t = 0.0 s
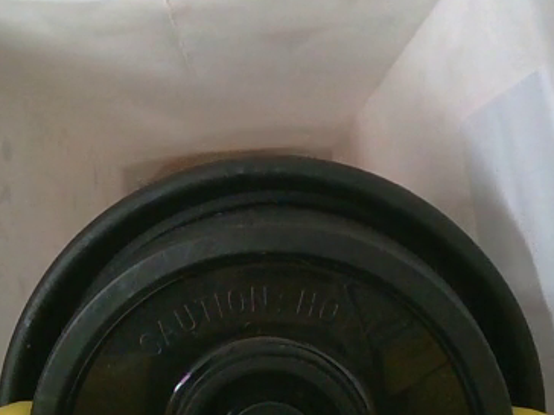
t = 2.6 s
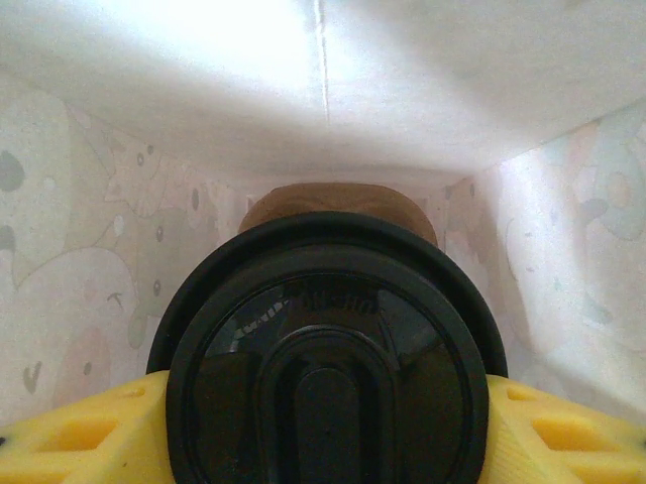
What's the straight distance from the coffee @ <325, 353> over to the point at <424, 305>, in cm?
2.2 cm

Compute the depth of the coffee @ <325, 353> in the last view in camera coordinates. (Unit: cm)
7.9 cm

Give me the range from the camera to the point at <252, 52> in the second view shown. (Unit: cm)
7.7 cm

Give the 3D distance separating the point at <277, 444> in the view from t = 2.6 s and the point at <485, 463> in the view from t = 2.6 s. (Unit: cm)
4.4 cm

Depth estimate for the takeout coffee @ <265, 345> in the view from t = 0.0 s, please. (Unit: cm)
7.8 cm

